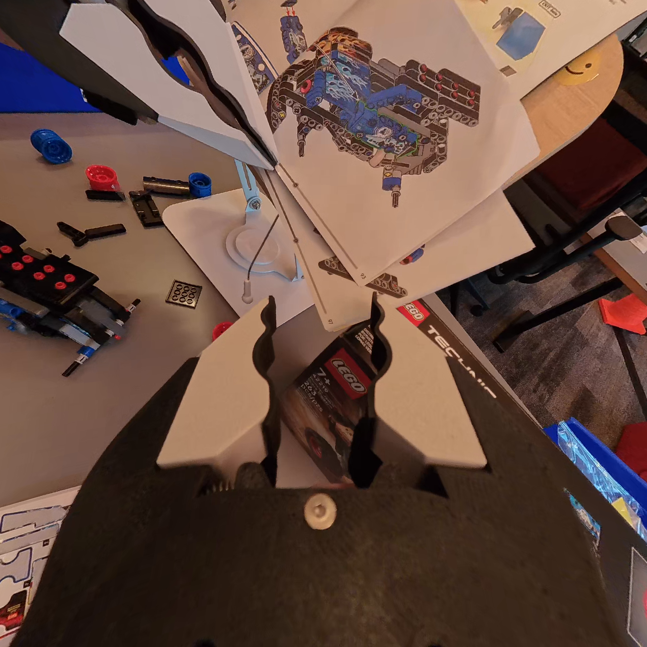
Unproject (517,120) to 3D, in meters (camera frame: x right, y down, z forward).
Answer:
(0.106, -0.111, 0.148)

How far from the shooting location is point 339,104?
168mm

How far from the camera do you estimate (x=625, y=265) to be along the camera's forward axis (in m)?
1.084

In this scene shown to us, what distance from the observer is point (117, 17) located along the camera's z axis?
120 millimetres

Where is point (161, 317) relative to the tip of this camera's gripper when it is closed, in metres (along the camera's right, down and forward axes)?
(-0.183, 0.008, 0.154)

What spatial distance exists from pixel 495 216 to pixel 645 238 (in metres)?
1.999

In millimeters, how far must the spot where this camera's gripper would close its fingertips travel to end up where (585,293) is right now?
1891

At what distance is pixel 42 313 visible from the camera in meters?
0.213

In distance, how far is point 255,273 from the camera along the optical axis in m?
0.376

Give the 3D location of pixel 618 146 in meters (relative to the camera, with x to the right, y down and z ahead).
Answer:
(0.922, -0.553, 0.849)

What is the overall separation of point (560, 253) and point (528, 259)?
166 mm

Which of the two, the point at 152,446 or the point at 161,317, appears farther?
the point at 161,317

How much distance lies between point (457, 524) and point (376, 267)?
132 mm

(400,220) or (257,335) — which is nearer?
(257,335)

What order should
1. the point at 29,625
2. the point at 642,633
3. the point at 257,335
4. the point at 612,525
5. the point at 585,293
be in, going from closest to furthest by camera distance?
the point at 29,625
the point at 257,335
the point at 642,633
the point at 612,525
the point at 585,293

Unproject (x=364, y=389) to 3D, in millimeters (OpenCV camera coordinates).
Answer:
(24, 39, 160)

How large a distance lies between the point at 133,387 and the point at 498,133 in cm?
34.8

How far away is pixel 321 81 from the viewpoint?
6.76 inches

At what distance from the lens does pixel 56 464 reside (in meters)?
0.221

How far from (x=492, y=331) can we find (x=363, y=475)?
1799 millimetres

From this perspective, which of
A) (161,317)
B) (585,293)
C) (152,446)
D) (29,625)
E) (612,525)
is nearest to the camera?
(29,625)

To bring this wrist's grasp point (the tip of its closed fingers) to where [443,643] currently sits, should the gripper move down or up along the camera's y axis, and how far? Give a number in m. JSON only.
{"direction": "down", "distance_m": 0.058}

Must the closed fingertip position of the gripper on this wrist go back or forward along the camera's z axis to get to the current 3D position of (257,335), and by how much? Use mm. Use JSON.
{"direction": "back", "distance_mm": 52}

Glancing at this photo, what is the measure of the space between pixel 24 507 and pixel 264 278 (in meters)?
0.300

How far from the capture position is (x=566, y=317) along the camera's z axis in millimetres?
2118

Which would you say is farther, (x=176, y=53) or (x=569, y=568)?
(x=176, y=53)

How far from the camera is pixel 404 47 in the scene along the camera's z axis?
0.159 meters
